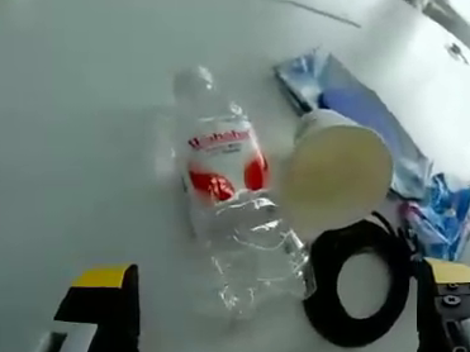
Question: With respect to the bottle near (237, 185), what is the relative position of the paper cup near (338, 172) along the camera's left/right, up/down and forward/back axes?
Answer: right: 60 mm, up: 5 mm, forward: 21 mm

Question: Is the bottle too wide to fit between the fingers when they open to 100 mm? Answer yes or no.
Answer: no

